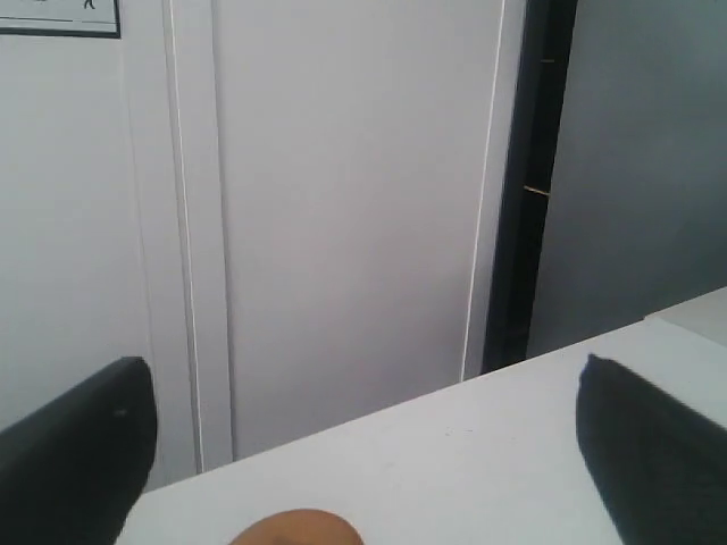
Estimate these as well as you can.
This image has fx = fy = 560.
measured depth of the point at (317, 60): 0.878 m.
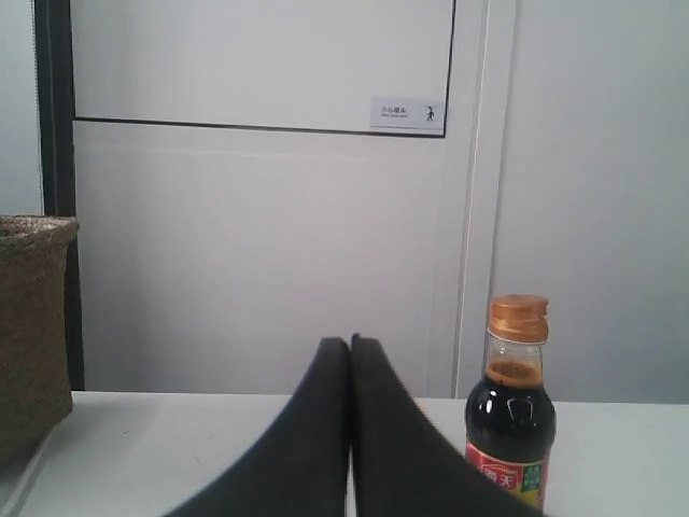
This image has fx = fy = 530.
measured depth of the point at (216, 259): 1.131 m.
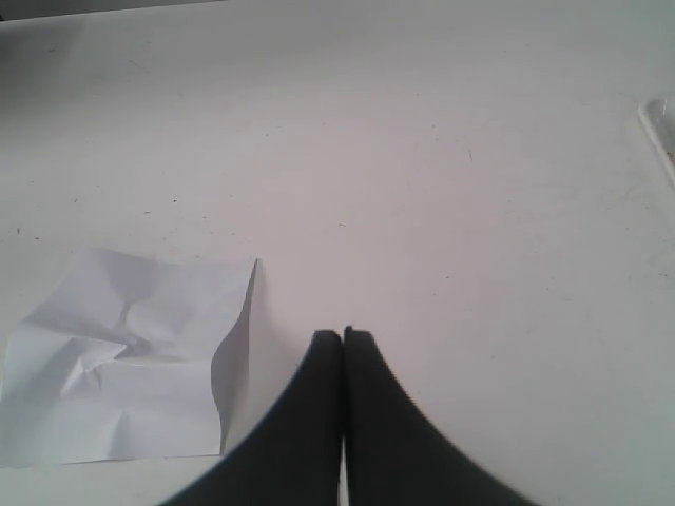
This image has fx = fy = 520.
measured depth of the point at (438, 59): 0.513 m.
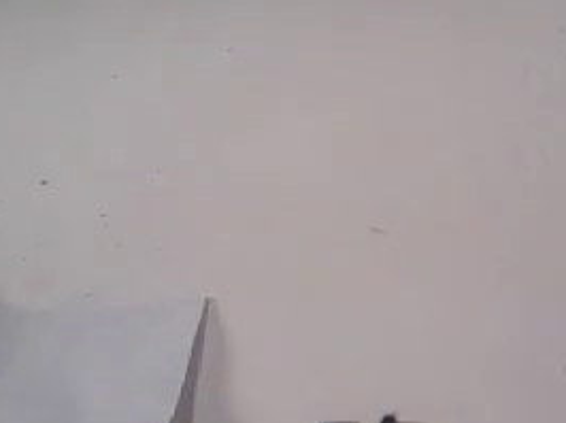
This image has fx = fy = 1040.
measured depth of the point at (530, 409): 0.281 m.
